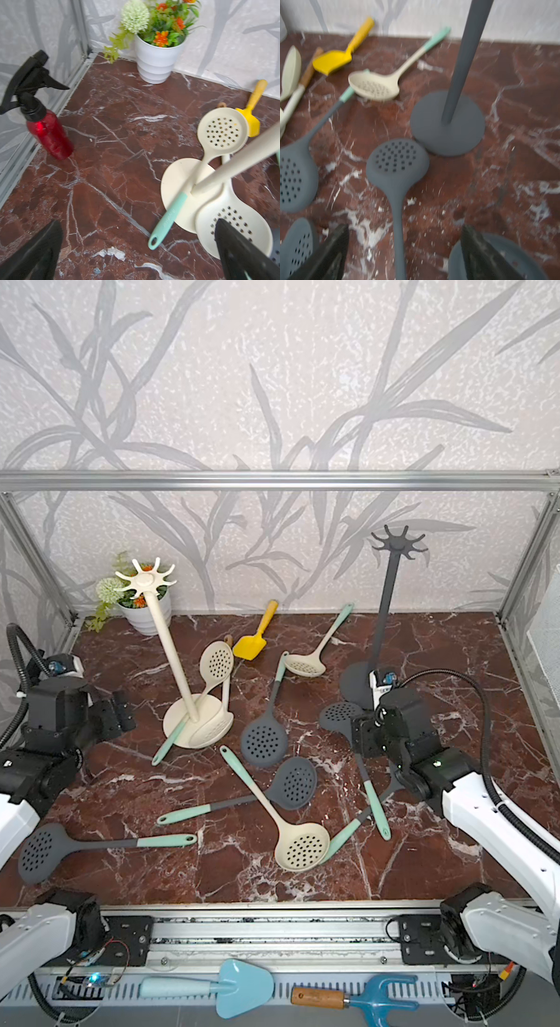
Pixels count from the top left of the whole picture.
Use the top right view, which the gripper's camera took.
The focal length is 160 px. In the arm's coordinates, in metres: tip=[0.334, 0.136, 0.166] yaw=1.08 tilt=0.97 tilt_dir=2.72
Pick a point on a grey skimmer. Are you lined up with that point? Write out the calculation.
Grey skimmer: pixel (397, 159)
Where the gripper would land if it went straight down: (415, 233)
Error right in the image ≈ -0.021 m
Error up in the image ≈ 0.091 m
Image right, in the arm's axes = (cos(yaw), sin(yaw)) = (cos(1.08), sin(1.08)) = (0.471, 0.882)
Image up, in the arm's axes = (-sin(yaw), cos(yaw)) = (-0.882, 0.471)
Move = error right * image right + error up * image up = -0.021 * (0.471, 0.882) + 0.091 * (-0.882, 0.471) = (-0.090, 0.024) m
Target = tip + move = (0.334, 0.136) + (-0.090, 0.024) = (0.244, 0.160) m
Distance to move = sqrt((-0.090)^2 + 0.024^2) = 0.093 m
Lined up (within 0.02 m)? 0.093 >= 0.02, so no
